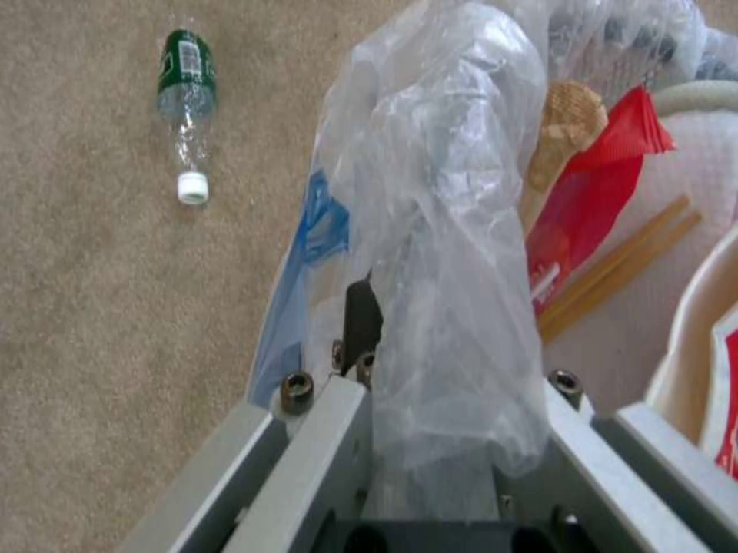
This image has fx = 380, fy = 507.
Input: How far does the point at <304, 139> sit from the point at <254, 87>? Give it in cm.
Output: 8.3
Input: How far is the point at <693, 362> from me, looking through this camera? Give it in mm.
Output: 128
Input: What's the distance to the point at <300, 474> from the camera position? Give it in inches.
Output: 2.8
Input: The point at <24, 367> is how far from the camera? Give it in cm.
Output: 33.6
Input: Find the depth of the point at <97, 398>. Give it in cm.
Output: 34.1
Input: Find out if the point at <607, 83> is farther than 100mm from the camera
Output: Yep.
